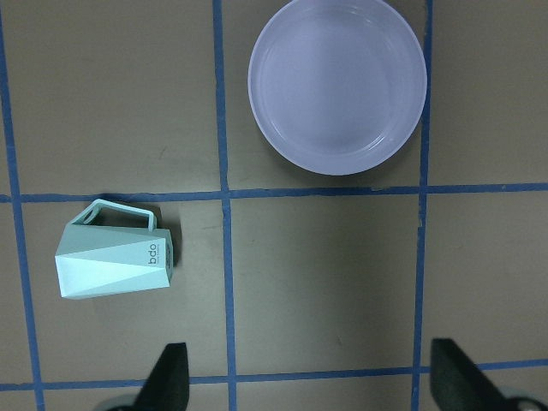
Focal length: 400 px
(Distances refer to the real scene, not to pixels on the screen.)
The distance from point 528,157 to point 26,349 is 66.8 cm.
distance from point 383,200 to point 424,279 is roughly 11.8 cm
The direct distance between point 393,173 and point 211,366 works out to 33.4 cm.
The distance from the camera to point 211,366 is 50.8 cm.
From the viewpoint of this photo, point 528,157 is 49.2 cm away.
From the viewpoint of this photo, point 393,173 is 48.5 cm away.
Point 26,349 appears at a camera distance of 49.0 cm.
